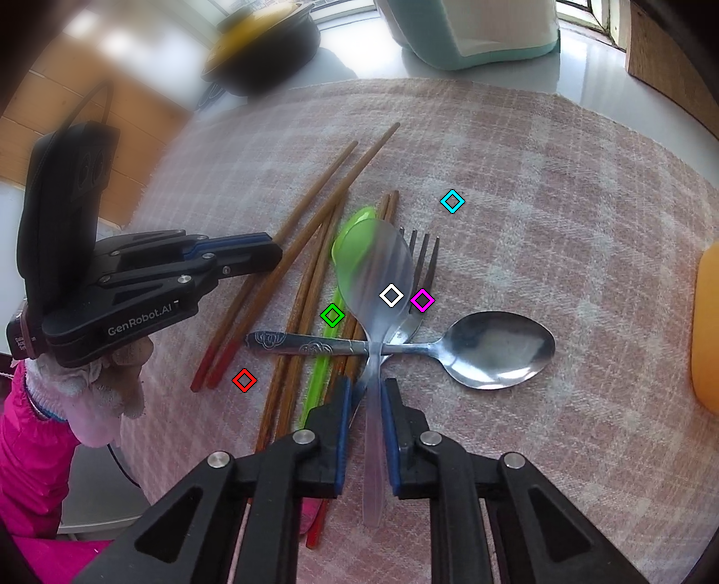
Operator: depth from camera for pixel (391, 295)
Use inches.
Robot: approx. 5.1 inches
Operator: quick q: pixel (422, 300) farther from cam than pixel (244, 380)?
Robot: no
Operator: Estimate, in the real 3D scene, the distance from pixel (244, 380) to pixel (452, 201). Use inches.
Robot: approx. 6.6 inches
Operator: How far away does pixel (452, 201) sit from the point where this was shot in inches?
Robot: approx. 5.2 inches
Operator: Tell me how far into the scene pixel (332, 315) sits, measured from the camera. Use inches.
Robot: approx. 5.8 inches
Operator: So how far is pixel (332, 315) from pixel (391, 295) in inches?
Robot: approx. 1.4 inches
